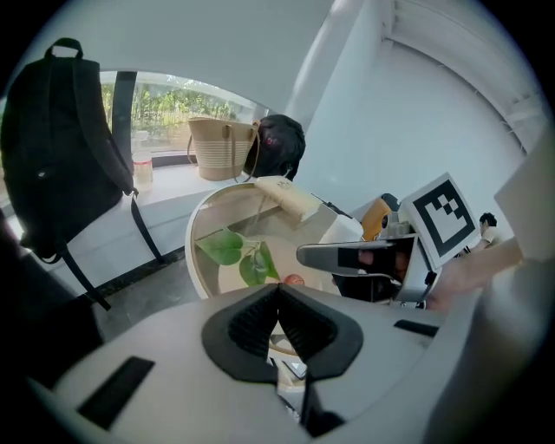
Operator: Depth estimate for the tabletop located at [191, 244], please.
Robot: Around 0.218 metres.
Operator: Depth estimate for point [293, 216], please.
Robot: Around 0.430 metres.
Operator: Depth estimate for point [167, 232], please.
Robot: Around 0.450 metres.
Operator: Depth estimate for point [165, 293], please.
Robot: Around 0.445 metres.
Operator: Depth estimate for point [292, 189], please.
Robot: Around 0.500 metres.
Operator: Depth estimate for point [177, 218], please.
Robot: Around 0.452 metres.
Operator: Is the camera more than 0.79 metres away from point [165, 286]? Answer yes or no.
Robot: No
